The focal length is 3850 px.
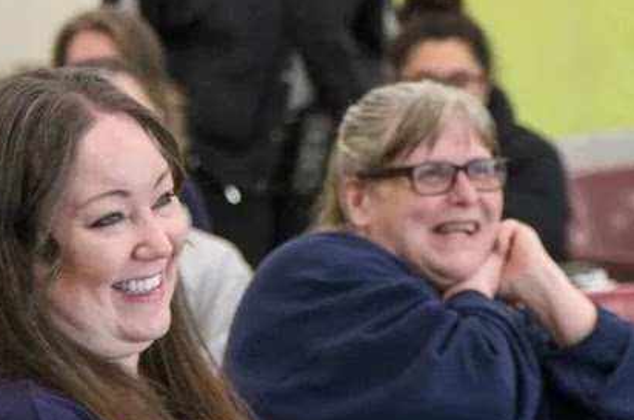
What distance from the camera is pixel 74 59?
7.59 m

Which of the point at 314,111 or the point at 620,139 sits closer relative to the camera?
the point at 314,111

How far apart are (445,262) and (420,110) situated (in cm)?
22

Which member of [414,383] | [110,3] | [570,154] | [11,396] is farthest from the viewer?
[570,154]

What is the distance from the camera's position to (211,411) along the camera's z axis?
342 cm

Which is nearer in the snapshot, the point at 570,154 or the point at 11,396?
the point at 11,396

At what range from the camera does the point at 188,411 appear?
3.41 metres

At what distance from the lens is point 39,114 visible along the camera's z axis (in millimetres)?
3184

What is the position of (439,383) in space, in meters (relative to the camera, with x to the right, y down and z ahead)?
(0.15, 0.22, 4.87)

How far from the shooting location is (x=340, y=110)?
9.22 metres

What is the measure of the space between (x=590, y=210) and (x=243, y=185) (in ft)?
6.17

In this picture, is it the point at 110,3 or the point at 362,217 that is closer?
the point at 362,217

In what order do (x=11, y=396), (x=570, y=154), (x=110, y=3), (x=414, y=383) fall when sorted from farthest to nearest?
1. (x=570, y=154)
2. (x=110, y=3)
3. (x=414, y=383)
4. (x=11, y=396)

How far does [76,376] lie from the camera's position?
311 centimetres

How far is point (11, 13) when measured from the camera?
44.2 ft

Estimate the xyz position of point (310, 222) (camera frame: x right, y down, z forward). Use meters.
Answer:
(-0.02, 0.03, 8.83)

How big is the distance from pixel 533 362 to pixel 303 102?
421 centimetres

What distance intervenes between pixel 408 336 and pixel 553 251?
282 centimetres

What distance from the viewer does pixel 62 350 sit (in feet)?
10.3

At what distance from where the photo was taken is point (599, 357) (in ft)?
16.5

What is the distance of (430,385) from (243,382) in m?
0.31

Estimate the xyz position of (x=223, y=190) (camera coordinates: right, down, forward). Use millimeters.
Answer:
(-217, -47, 9011)

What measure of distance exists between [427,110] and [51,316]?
213cm
